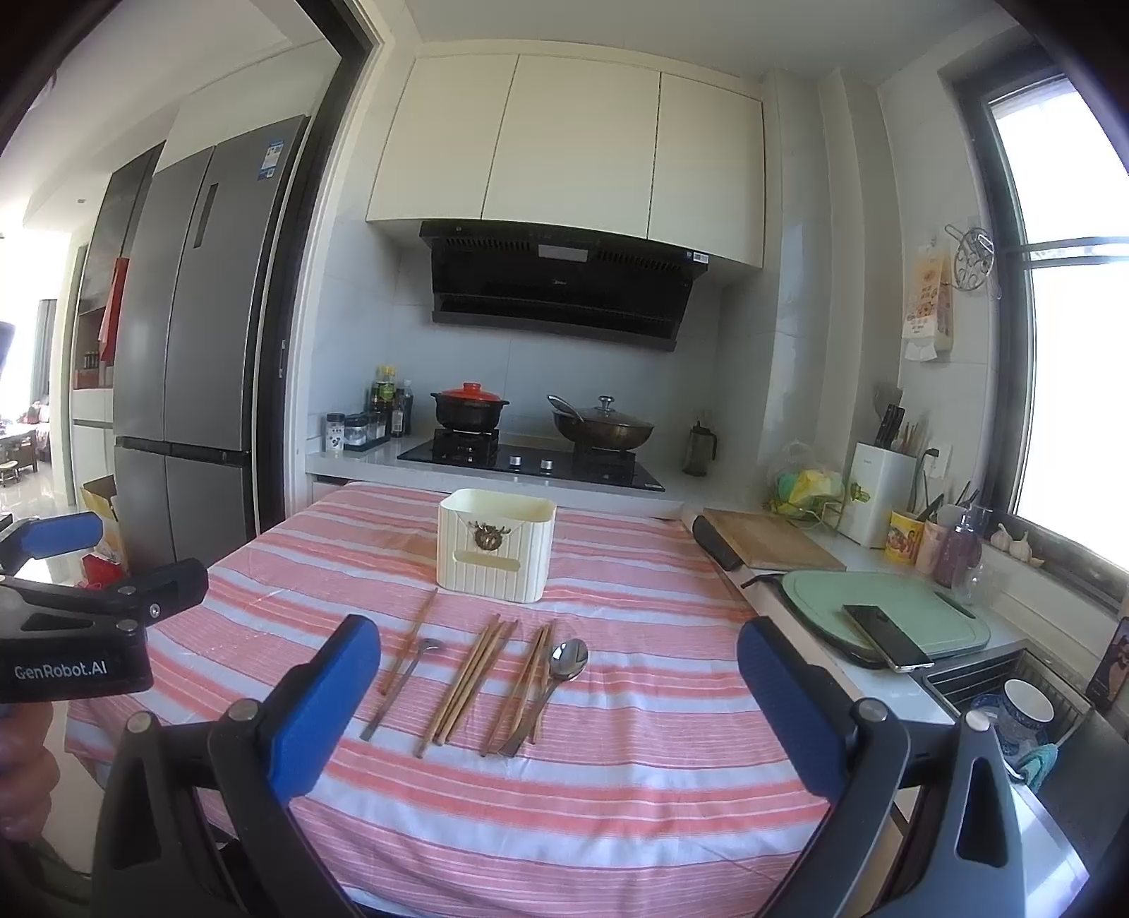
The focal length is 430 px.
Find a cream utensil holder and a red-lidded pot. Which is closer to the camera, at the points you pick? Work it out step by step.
Cream utensil holder: at (495, 540), depth: about 58.8 cm
Red-lidded pot: at (468, 409), depth: about 126.9 cm
Comparison: 58.8 < 126.9
Answer: cream utensil holder
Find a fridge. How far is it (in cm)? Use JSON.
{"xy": [197, 435], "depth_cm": 97.7}
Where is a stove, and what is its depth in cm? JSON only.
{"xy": [452, 448], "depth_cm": 128.5}
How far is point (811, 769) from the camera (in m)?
0.066
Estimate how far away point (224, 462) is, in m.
0.998
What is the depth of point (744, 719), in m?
0.390
